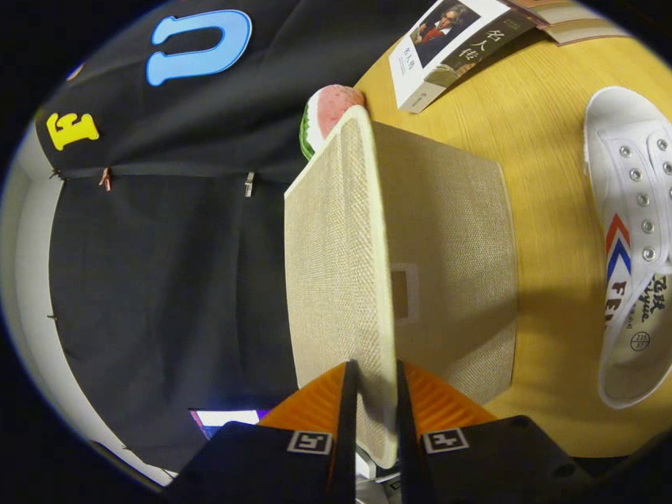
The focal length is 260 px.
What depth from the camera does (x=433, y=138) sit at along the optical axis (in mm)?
330

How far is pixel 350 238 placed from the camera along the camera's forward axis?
14.5 centimetres

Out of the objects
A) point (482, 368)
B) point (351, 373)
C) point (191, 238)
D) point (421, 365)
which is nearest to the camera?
point (351, 373)

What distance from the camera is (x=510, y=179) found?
21.8 centimetres

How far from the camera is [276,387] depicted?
93.3 centimetres

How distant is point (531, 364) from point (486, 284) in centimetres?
13.4

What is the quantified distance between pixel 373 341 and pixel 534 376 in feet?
0.734

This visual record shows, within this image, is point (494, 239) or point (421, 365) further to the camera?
point (494, 239)

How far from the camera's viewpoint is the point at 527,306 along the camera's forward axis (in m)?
0.205

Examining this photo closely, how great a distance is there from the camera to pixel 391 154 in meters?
0.156

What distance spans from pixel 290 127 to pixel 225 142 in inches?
10.45

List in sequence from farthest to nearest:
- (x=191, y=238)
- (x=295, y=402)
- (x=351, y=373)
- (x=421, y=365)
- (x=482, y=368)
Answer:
(x=191, y=238), (x=482, y=368), (x=421, y=365), (x=351, y=373), (x=295, y=402)

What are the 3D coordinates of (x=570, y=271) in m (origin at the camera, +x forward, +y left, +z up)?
(0.161, -0.205, -0.018)

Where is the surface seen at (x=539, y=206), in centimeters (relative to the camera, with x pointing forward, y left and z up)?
(18.9, -19.1, 5.3)

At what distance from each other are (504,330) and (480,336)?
4.2cm

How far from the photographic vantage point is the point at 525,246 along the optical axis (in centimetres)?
20.9

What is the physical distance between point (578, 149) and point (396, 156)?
17.4 centimetres

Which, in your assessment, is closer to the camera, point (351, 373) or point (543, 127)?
point (351, 373)

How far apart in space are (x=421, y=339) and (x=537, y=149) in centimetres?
23.2

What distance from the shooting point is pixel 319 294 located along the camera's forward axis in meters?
0.197

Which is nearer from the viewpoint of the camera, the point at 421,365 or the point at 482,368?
the point at 421,365

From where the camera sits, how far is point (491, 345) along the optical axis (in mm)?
181

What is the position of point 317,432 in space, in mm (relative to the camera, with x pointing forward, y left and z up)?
(72, 10, -73)
